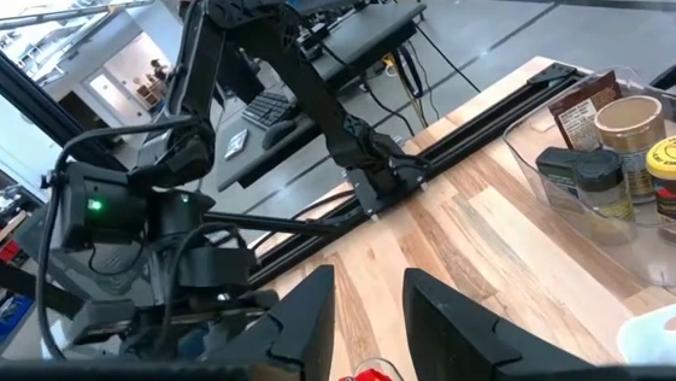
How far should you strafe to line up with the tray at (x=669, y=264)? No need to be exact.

Should be 13 in right.

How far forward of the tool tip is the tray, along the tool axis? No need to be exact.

It's 10 in.

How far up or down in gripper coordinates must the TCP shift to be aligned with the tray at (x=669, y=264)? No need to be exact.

Move the gripper 5 in down.

